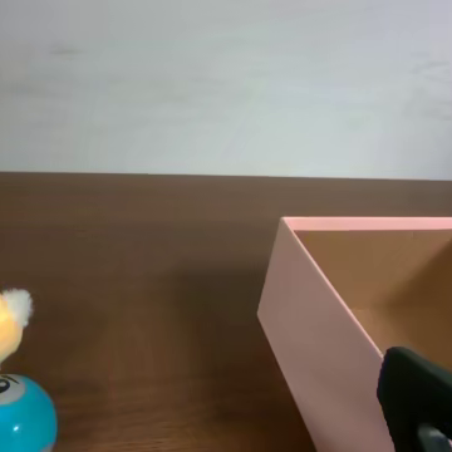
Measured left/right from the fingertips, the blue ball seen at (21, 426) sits 8.6cm to the left.
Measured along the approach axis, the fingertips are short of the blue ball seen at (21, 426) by 7.1cm.
